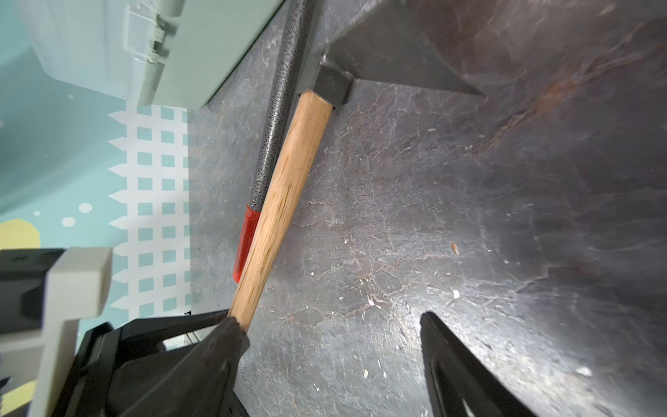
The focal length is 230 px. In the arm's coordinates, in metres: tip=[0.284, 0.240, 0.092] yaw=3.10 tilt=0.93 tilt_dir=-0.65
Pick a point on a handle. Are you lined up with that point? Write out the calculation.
Handle: pixel (285, 188)
Spot straight below the gripper: (424, 288)
Error right in the picture ≈ -0.082 m
Error up in the picture ≈ 0.062 m
Picture right, in the arm's axes = (cos(yaw), sin(yaw)) = (cos(3.10), sin(3.10)) = (-0.999, 0.042)
Picture up, in the arm's axes = (-sin(yaw), cos(yaw)) = (-0.042, -0.999)
Move = error right × picture right + error up × picture up = -0.082 × (-0.999, 0.042) + 0.062 × (-0.042, -0.999) = (0.079, -0.065) m
New position = tip + move = (0.284, 0.240) + (0.079, -0.065) = (0.363, 0.175) m
Distance to move = √(0.079² + (-0.065)²) = 0.102 m
Lined up (within 0.02 m)? 0.102 ≥ 0.02, so no
